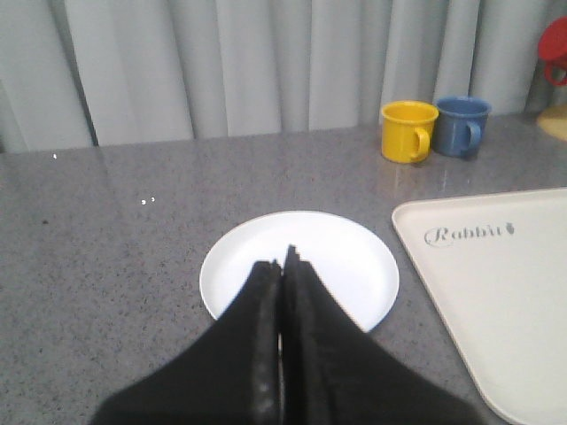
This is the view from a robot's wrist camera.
Tell me how far into the scene the spot at pixel (219, 46) sits, measured from the camera. [meters] Leave out the unit.
0.644
distance camera the spot at pixel (515, 189)
[meters] Leave out the unit.
0.544
Need depth of the spot at pixel (111, 399) from the camera. [meters] Leave out the unit.
0.058
How far is the spot at pixel (459, 80) from me, looking through this camera, in meters? Leave out the unit.
0.706
I want to know how far the spot at pixel (174, 65) is from the camera. [meters] Leave out the unit.
0.644
